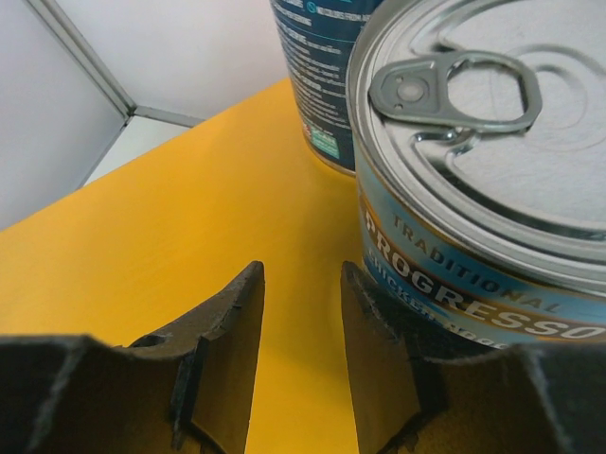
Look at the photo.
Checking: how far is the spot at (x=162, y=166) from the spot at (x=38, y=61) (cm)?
60.2 cm

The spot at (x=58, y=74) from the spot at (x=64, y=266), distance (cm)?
63.2 cm

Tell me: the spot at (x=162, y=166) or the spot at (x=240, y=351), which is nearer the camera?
the spot at (x=240, y=351)

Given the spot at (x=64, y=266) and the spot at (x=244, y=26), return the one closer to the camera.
the spot at (x=64, y=266)

